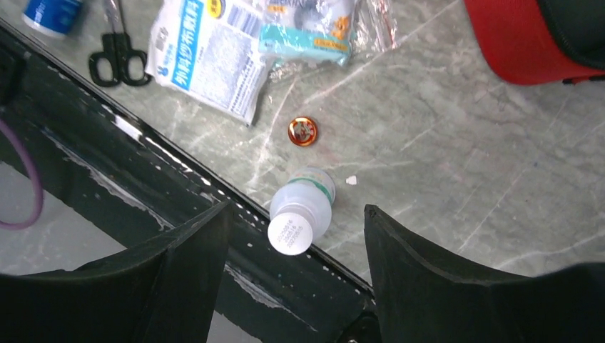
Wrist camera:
From the lens, the small white bottle near (300, 211) is about 19.7 centimeters away.
Comparing the spot at (184, 304) with the small orange round tin near (302, 131), the nearer to the camera is the spot at (184, 304).
The camera sees the spot at (586, 138) at a depth of 24.7 centimeters.
